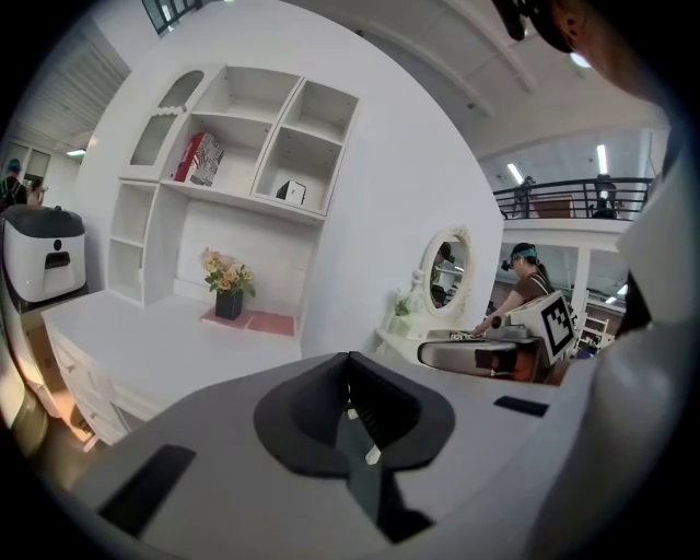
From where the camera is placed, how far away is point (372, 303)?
101.5 centimetres

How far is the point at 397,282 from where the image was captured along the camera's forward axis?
1052 millimetres

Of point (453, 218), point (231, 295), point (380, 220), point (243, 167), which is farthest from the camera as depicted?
point (453, 218)

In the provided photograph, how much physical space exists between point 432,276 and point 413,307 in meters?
0.341

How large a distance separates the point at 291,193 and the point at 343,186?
37.3 centimetres

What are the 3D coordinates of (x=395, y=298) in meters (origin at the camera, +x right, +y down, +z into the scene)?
(0.318, 0.144, 1.066)

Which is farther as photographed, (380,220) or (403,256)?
(403,256)

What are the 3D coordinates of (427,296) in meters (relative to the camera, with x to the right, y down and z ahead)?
(0.552, 0.143, 1.076)

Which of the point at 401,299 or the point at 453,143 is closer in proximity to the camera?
the point at 401,299

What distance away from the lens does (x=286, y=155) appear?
699 millimetres

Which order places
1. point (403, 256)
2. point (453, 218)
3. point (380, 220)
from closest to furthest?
1. point (380, 220)
2. point (403, 256)
3. point (453, 218)

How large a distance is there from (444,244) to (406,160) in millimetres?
660

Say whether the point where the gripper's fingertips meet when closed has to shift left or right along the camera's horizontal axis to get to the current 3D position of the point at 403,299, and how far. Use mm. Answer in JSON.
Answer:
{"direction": "right", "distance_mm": 316}

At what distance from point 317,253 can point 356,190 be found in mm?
495

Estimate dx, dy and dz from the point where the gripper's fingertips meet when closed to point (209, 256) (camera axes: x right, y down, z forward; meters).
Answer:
(-0.501, -0.125, 0.378)

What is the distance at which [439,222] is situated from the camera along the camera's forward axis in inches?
42.86

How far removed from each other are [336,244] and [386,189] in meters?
0.464

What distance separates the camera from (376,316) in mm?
1042

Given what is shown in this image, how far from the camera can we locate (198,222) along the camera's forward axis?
64.7cm

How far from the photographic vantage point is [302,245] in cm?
82.9

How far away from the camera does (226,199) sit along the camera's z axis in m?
0.564

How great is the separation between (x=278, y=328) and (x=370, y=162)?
1.029m

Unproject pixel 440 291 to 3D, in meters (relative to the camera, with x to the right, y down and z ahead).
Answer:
(0.739, 0.120, 1.212)

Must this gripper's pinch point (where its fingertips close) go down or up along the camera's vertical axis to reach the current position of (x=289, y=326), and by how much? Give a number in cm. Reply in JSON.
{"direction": "down", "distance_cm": 18.5}

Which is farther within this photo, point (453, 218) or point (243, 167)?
point (453, 218)

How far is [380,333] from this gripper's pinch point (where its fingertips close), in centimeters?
97.1

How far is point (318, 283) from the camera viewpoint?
884 mm
